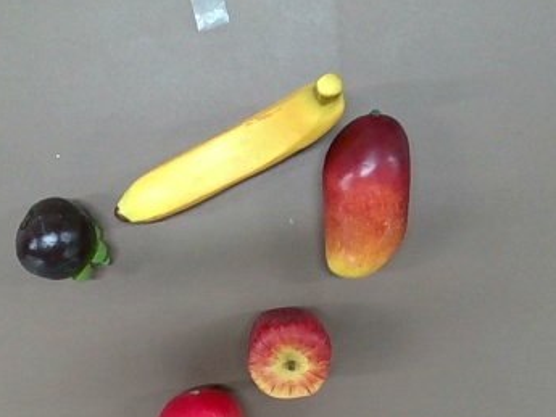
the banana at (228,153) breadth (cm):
4
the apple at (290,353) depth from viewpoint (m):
0.46
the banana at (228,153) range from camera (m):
0.45
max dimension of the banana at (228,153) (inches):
7
